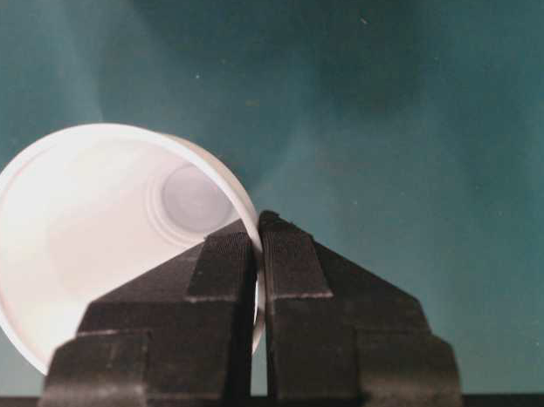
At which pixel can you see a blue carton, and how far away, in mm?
not found
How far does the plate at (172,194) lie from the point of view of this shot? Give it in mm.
no plate in this image
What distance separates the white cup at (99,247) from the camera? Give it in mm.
around 171 mm
